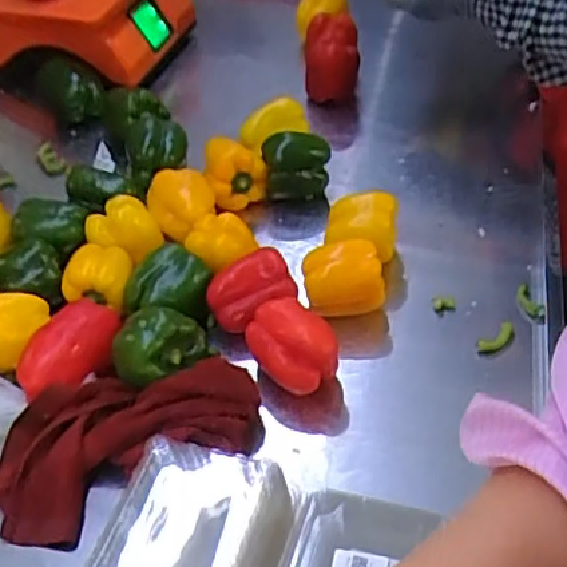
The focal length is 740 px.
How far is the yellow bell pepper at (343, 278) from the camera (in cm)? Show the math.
Edge pixels: (303, 279), (384, 279)
True size ≈ 8.7 cm
Apparent size = 384 - 303 = 81 px
Depth = focal length × true size / apparent size = 740 × 8.7 / 81 = 79.5 cm
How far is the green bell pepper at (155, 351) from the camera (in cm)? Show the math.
Edge pixels: (112, 347), (208, 347)
True size ≈ 9.2 cm
Apparent size = 208 - 112 = 96 px
Depth = focal length × true size / apparent size = 740 × 9.2 / 96 = 70.9 cm
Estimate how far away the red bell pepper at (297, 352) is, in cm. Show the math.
Edge pixels: (259, 306), (319, 387)
True size ≈ 10.0 cm
Apparent size = √((319 - 259)² + (387 - 306)²) = 101 px
Depth = focal length × true size / apparent size = 740 × 10.0 / 101 = 73.3 cm
